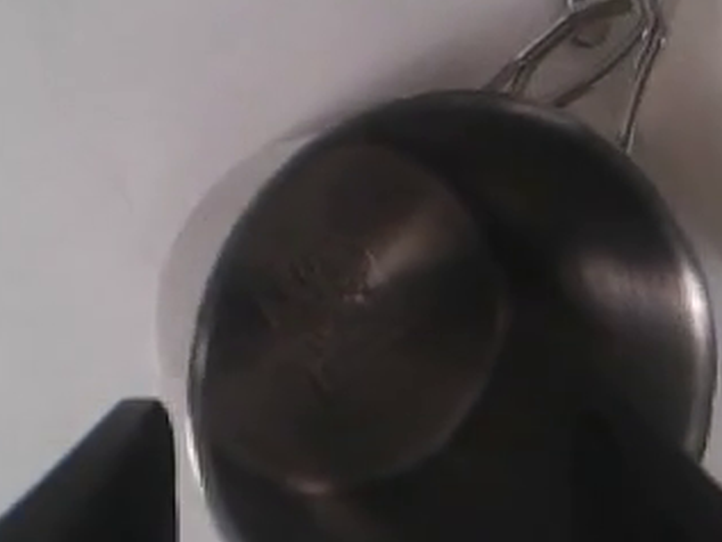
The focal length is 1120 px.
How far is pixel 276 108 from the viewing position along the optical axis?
23.1 centimetres

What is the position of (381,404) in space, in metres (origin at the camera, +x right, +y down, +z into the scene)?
(0.004, 0.027, 0.228)

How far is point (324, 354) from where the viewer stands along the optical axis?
0.225 m

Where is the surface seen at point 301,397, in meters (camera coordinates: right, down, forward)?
(-0.012, 0.025, 0.223)

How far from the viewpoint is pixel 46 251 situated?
22.0cm

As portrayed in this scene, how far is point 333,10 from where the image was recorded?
23.4 cm

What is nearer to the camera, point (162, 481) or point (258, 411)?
point (162, 481)

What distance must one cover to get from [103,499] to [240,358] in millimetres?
123

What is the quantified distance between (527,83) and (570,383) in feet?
0.227

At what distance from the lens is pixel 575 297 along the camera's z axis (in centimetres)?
21.6

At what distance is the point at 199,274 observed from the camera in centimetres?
22.8

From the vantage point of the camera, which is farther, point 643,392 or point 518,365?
point 518,365

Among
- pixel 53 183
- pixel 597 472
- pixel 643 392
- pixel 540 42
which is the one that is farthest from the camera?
pixel 540 42

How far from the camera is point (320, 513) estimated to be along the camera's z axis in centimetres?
21.4

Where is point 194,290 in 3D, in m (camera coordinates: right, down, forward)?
(-0.034, 0.004, 0.227)

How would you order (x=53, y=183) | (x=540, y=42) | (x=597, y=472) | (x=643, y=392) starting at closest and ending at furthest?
(x=597, y=472)
(x=643, y=392)
(x=53, y=183)
(x=540, y=42)

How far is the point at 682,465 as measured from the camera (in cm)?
10.1

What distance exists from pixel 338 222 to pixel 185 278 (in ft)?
0.109

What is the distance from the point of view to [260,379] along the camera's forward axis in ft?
0.722

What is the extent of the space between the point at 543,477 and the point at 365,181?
2.58 inches

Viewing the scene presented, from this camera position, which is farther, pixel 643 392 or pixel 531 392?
pixel 531 392
